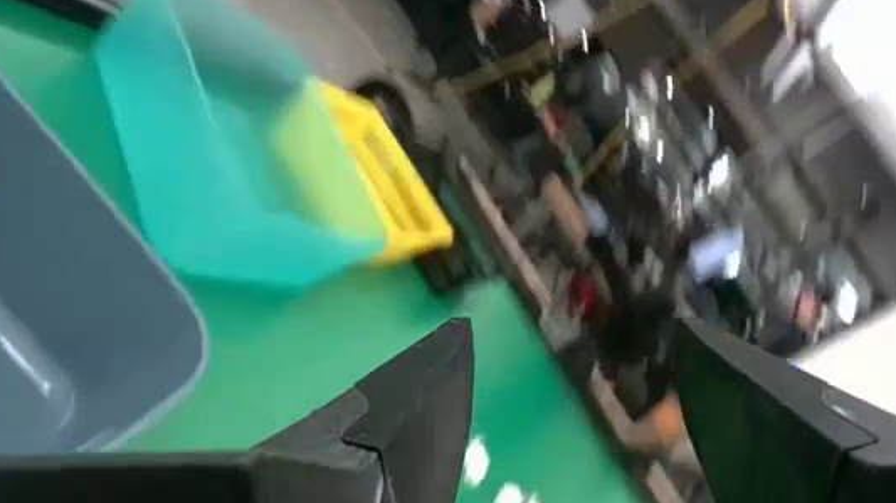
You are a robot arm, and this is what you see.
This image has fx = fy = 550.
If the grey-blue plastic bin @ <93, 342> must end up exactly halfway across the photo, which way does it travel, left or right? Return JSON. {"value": "right"}
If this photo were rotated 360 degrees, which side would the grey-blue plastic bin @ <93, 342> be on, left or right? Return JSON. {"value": "left"}
